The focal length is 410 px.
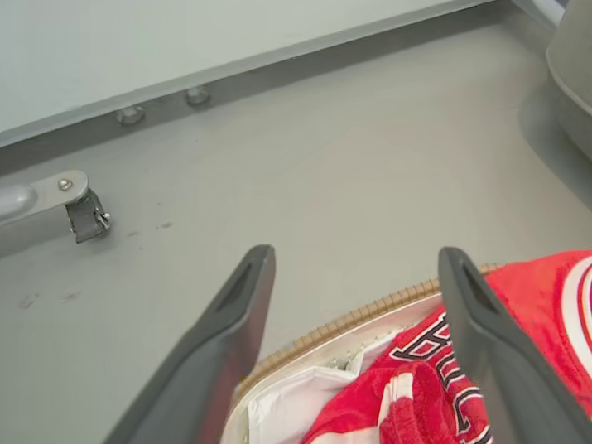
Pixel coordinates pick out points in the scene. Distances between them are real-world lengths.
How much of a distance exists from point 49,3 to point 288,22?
0.913 feet

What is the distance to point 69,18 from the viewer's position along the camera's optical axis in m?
0.476

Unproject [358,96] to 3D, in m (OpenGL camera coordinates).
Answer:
(0.102, 0.200, -0.641)

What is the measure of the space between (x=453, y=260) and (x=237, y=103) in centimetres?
61.2

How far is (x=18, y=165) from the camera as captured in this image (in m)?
0.630

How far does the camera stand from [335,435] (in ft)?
1.016

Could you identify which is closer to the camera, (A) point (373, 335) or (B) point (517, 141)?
(A) point (373, 335)

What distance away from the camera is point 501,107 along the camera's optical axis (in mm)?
597

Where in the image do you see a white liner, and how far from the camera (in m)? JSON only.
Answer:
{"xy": [288, 403], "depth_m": 0.300}

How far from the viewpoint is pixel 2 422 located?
43.3cm

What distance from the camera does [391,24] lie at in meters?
0.625

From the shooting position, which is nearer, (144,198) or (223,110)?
(144,198)

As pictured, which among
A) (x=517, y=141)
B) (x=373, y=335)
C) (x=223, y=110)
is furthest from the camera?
(x=223, y=110)

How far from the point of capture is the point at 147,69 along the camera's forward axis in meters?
0.552

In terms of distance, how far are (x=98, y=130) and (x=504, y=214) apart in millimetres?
605

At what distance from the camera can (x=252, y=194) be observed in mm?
557

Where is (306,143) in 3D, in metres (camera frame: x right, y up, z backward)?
(0.018, 0.115, -0.596)

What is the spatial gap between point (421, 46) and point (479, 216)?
360 millimetres
